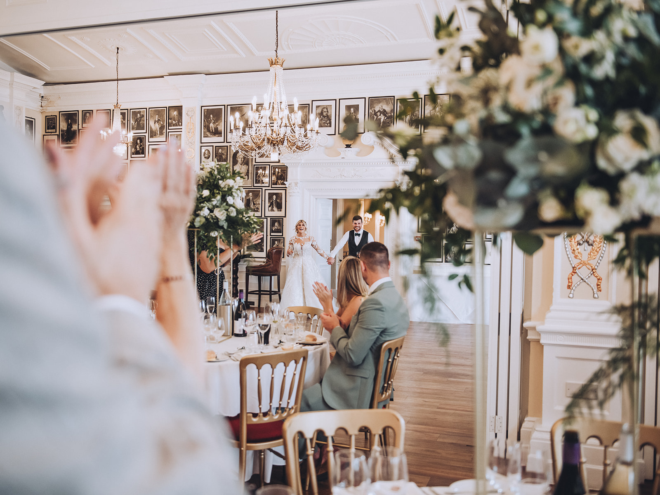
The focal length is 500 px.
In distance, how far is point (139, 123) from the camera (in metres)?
11.3

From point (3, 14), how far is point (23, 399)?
6.96 metres

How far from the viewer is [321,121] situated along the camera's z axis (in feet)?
33.5

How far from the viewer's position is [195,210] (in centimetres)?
404

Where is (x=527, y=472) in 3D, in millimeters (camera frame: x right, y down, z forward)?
(607, 693, 1550)

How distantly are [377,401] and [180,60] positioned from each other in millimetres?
8402

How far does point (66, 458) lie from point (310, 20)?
8.44 m

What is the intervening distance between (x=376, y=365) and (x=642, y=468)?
2.04 metres

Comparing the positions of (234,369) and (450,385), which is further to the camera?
(450,385)

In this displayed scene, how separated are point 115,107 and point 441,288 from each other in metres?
6.79

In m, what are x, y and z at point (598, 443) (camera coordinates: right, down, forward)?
(1.86, 1.36, 3.50)

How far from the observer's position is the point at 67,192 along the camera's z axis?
1.51 feet

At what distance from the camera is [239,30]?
8328 millimetres

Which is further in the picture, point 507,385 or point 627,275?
point 507,385

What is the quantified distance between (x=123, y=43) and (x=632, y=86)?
979 cm

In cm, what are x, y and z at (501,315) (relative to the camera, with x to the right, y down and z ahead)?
(140, 55, 411)

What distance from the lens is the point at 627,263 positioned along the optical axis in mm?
1297

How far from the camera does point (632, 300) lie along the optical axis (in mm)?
1066

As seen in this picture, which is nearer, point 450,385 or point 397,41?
point 450,385

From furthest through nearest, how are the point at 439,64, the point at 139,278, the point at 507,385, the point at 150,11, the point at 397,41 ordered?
1. the point at 397,41
2. the point at 150,11
3. the point at 507,385
4. the point at 439,64
5. the point at 139,278

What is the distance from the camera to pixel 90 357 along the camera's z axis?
0.28 metres

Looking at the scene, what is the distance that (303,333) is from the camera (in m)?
4.30

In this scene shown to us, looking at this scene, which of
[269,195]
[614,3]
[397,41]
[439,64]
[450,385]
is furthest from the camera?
[269,195]
